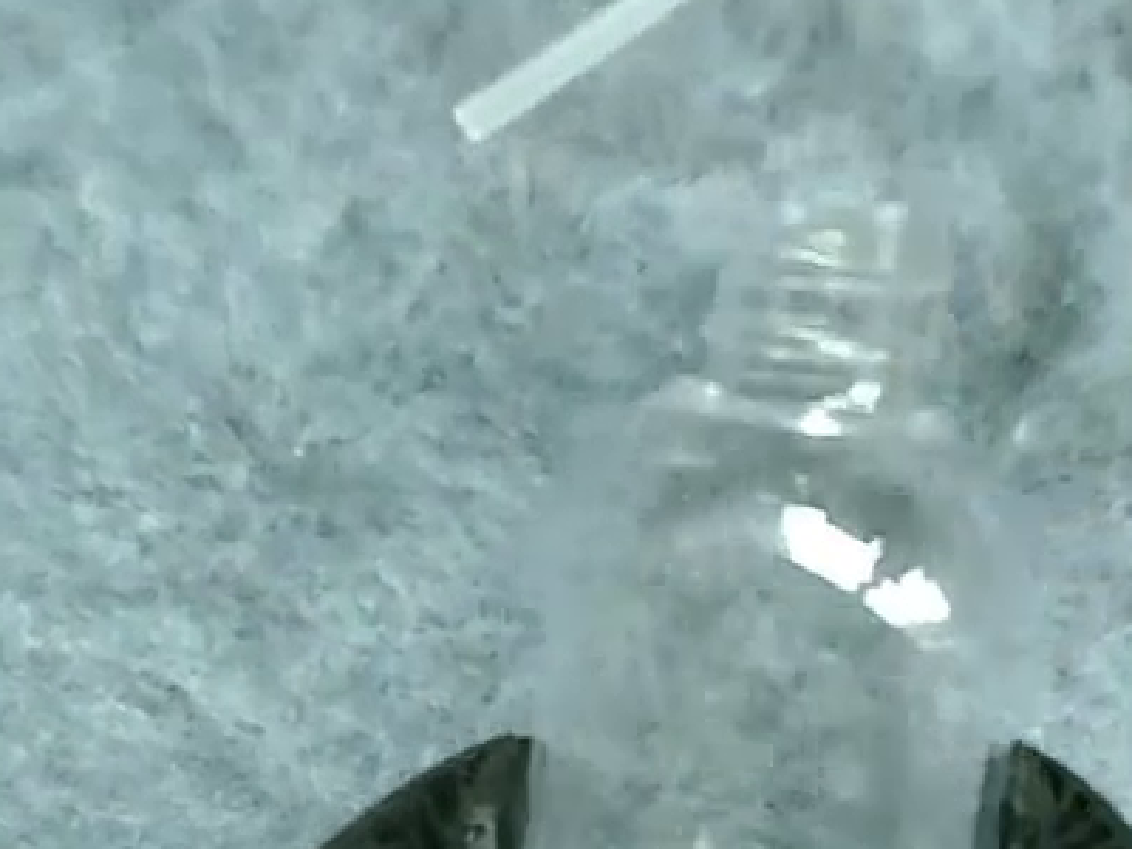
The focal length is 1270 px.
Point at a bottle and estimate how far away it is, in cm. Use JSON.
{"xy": [785, 652], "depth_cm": 12.4}
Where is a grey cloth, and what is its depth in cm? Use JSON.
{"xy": [168, 372], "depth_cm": 12.1}
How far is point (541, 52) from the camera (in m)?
0.114
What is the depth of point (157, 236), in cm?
11.8
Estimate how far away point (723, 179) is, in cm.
11.8
